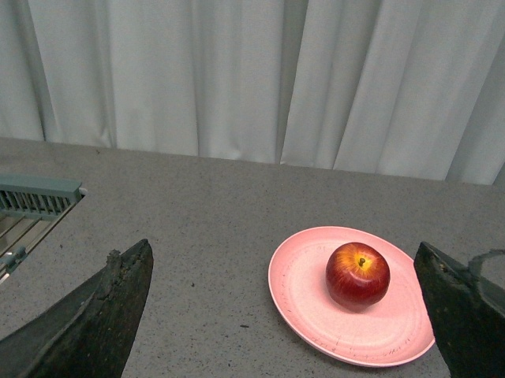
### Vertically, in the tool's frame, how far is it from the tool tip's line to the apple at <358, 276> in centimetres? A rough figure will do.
Down by 21 cm.

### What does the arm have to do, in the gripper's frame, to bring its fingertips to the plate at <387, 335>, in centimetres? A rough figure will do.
Right by 16 cm; down by 27 cm; forward by 17 cm.

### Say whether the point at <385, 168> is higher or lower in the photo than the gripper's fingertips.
Higher.

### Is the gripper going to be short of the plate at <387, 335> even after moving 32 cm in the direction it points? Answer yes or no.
No.

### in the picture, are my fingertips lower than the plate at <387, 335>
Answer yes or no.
No.

